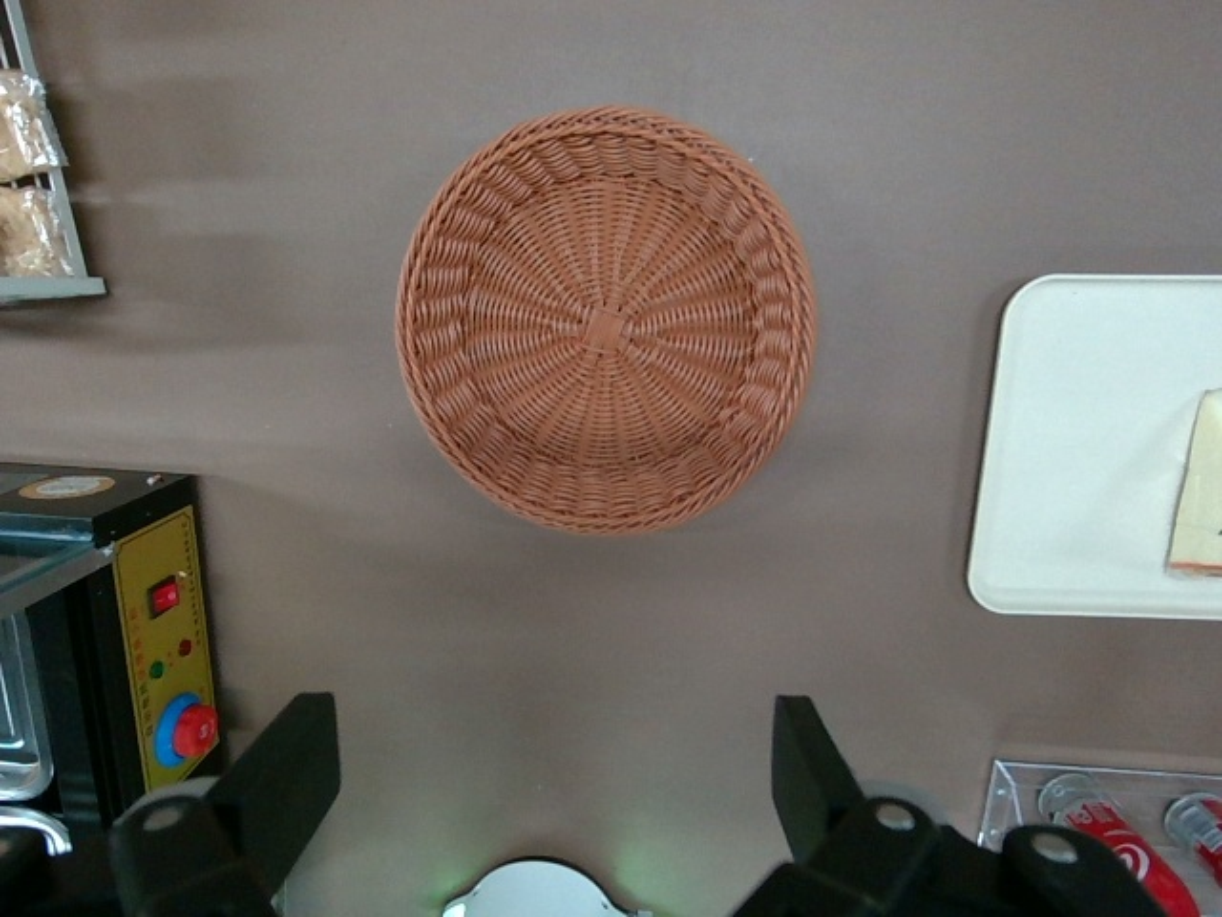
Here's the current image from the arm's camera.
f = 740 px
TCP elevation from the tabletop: 434 millimeters
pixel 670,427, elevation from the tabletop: 16 millimeters
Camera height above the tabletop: 577 millimeters
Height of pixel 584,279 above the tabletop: 16 millimeters
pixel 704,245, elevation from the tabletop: 15 millimeters
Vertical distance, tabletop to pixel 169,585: 58 millimeters
